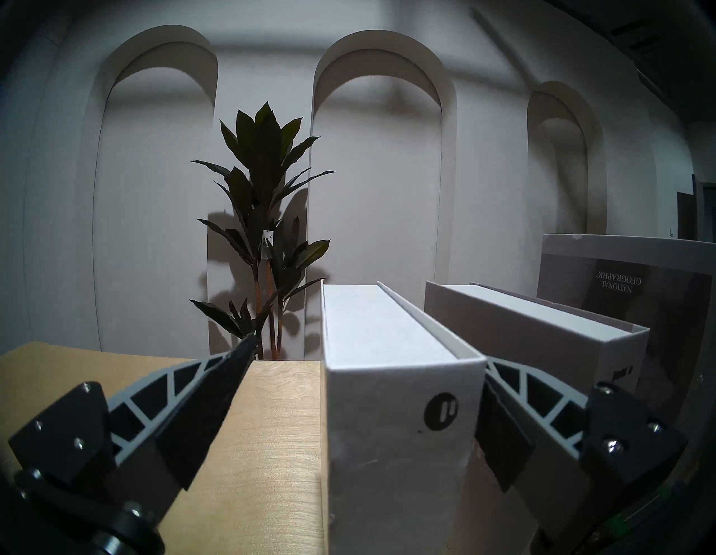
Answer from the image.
What's the camera's distance to point (x=297, y=27)?
approximately 1.24 metres

Point (x=297, y=27) is how far from point (x=154, y=329)?
approximately 1.87 metres

I'm checking: point (x=375, y=226) further than 3 metres from the camera?
no

Do you think point (x=364, y=205) or point (x=570, y=347) is closer to the camera?
point (x=570, y=347)

Which object has the greater depth, point (x=414, y=335) or point (x=447, y=21)?
point (x=447, y=21)

From the camera, how far is point (x=154, y=329)?
approximately 1.48 metres

